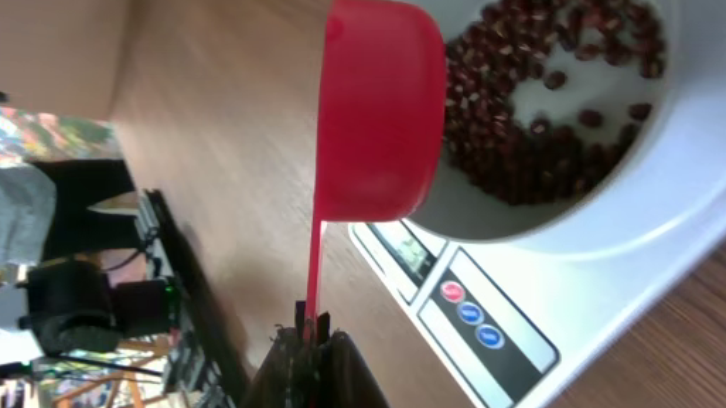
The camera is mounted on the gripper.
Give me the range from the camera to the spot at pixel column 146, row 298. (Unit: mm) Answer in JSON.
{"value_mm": 493}
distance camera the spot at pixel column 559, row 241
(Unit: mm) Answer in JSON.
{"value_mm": 188}
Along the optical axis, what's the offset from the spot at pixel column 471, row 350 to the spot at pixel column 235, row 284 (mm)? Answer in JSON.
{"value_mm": 229}
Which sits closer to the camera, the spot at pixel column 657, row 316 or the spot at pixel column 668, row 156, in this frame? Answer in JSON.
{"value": "spot at pixel column 668, row 156"}
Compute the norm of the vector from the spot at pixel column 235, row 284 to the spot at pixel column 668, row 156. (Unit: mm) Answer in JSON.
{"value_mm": 400}
